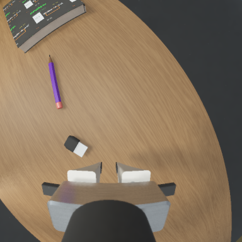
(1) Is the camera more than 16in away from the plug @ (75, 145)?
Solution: No
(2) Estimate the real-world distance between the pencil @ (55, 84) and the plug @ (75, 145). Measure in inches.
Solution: It comes to 4.2in.
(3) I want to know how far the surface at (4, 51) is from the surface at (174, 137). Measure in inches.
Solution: About 16.3in apart.
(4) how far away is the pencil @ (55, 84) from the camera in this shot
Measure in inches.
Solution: 7.3in, roughly.
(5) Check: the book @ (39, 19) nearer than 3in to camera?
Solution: No
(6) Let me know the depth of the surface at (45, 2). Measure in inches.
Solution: Roughly 6.2in from the viewpoint.
